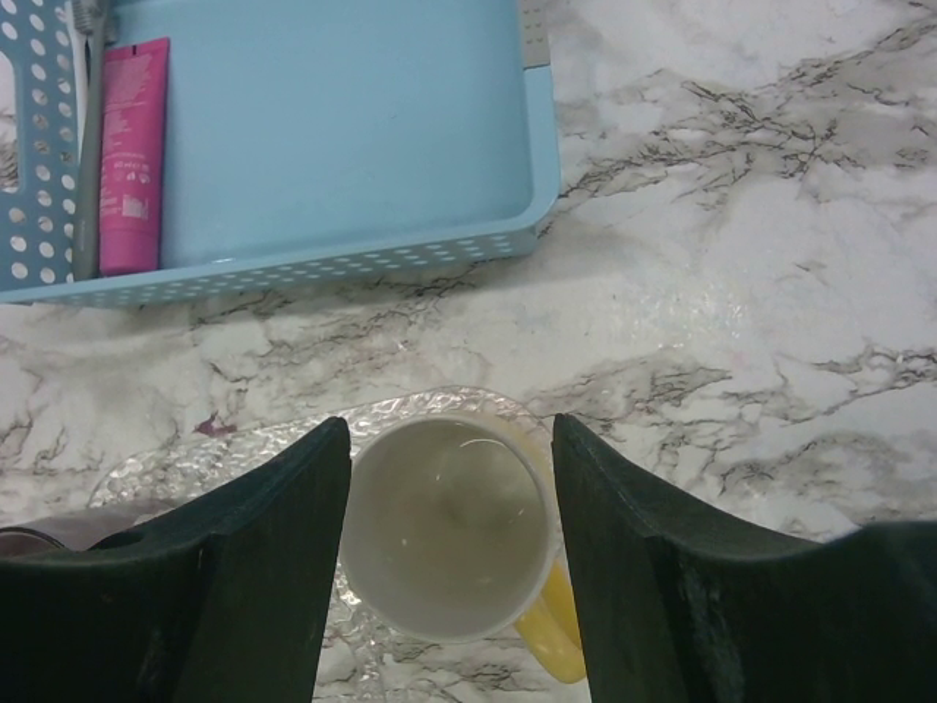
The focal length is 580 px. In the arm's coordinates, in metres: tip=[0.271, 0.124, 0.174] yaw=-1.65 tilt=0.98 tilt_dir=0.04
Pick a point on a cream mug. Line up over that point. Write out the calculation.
Cream mug: pixel (450, 535)
Going straight down, the gripper lands at: (486, 425)
Error right in the picture ≈ -0.033 m
Error up in the picture ≈ -0.055 m
Picture right, in the arm's axes = (cos(yaw), sin(yaw)) = (cos(-1.65), sin(-1.65)) = (-0.079, -0.997)
Picture up, in the arm's axes = (-sin(yaw), cos(yaw)) = (0.997, -0.079)
Move = error right × picture right + error up × picture up = -0.033 × (-0.079, -0.997) + (-0.055) × (0.997, -0.079) = (-0.052, 0.037) m
New position = tip + move = (0.271, 0.124) + (-0.052, 0.037) = (0.219, 0.161) m
Length of the move = √((-0.052)² + 0.037²) = 0.064 m
Lined up before the move (within 0.02 m)? 0.064 ≥ 0.02, so no
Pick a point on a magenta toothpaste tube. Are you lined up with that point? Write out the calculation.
Magenta toothpaste tube: pixel (135, 69)
Going straight down, the gripper lands at: (486, 425)
Error right in the picture ≈ -0.225 m
Error up in the picture ≈ 0.215 m
Picture right, in the arm's axes = (cos(yaw), sin(yaw)) = (cos(-1.65), sin(-1.65)) = (-0.079, -0.997)
Picture up, in the arm's axes = (-sin(yaw), cos(yaw)) = (0.997, -0.079)
Move = error right × picture right + error up × picture up = -0.225 × (-0.079, -0.997) + 0.215 × (0.997, -0.079) = (0.232, 0.207) m
New position = tip + move = (0.271, 0.124) + (0.232, 0.207) = (0.503, 0.331) m
Length of the move = √(0.232² + 0.207²) = 0.311 m
Lined up (within 0.02 m)? 0.311 ≥ 0.02, so no
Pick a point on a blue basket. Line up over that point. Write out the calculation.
Blue basket: pixel (353, 138)
Going straight down, the gripper lands at: (486, 425)
Error right in the picture ≈ -0.089 m
Error up in the picture ≈ 0.162 m
Picture right, in the arm's axes = (cos(yaw), sin(yaw)) = (cos(-1.65), sin(-1.65)) = (-0.079, -0.997)
Picture up, in the arm's axes = (-sin(yaw), cos(yaw)) = (0.997, -0.079)
Move = error right × picture right + error up × picture up = -0.089 × (-0.079, -0.997) + 0.162 × (0.997, -0.079) = (0.169, 0.076) m
New position = tip + move = (0.271, 0.124) + (0.169, 0.076) = (0.440, 0.200) m
Length of the move = √(0.169² + 0.076²) = 0.185 m
Lined up before the move (within 0.02 m)? 0.185 ≥ 0.02, so no
